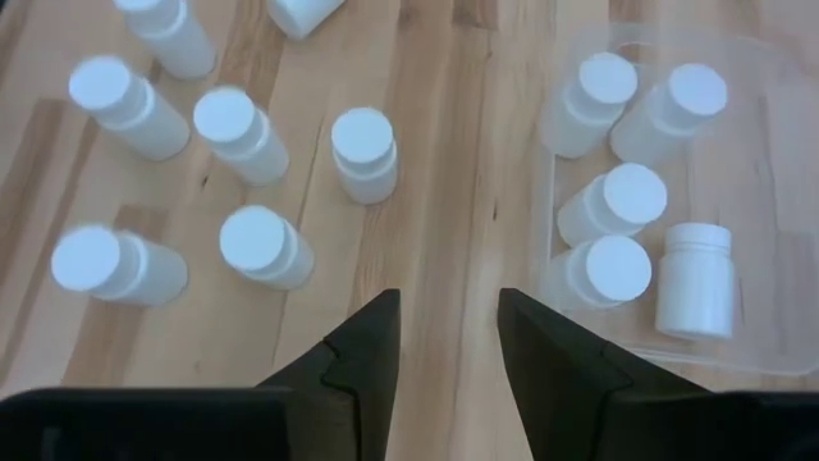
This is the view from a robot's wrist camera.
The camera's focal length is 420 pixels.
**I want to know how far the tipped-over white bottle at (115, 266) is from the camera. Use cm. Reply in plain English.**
In camera coordinates, the tipped-over white bottle at (115, 266) has a depth of 21.8 centimeters.

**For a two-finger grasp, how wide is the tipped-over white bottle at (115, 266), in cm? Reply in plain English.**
Width-wise, the tipped-over white bottle at (115, 266) comes in at 3.9 centimeters.

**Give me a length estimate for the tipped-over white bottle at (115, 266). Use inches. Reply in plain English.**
Lengthwise, the tipped-over white bottle at (115, 266) comes in at around 3.0 inches.

